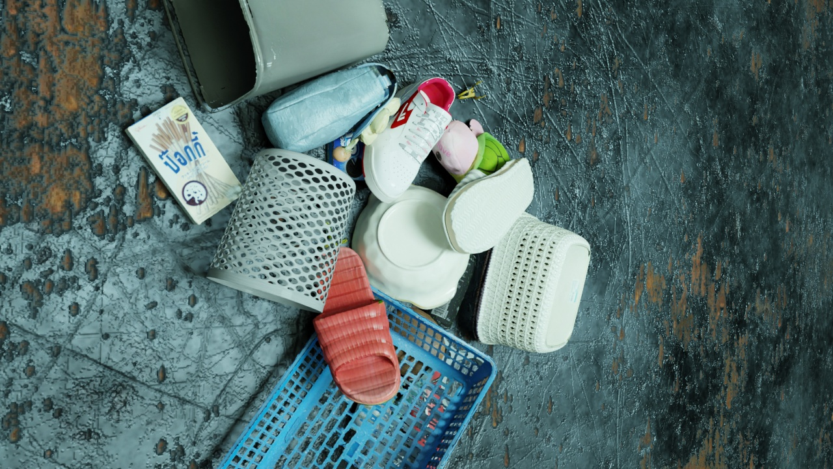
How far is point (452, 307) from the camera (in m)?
1.00
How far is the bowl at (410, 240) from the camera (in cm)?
92.1
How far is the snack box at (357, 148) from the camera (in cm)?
92.8
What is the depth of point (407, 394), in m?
0.95
